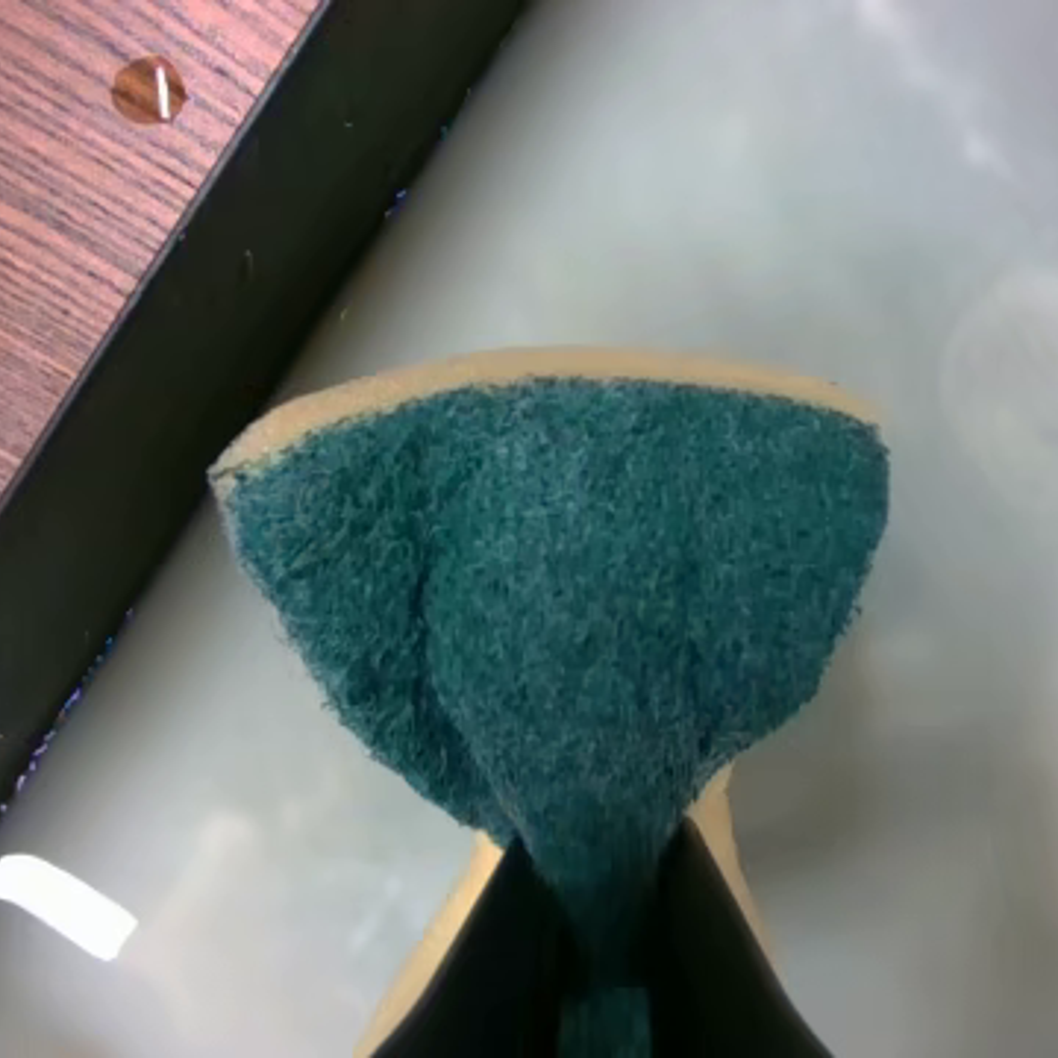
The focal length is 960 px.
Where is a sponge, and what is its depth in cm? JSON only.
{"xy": [556, 530], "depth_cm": 7.5}
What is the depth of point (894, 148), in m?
0.15
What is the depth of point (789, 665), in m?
0.08
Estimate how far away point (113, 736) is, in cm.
14.4
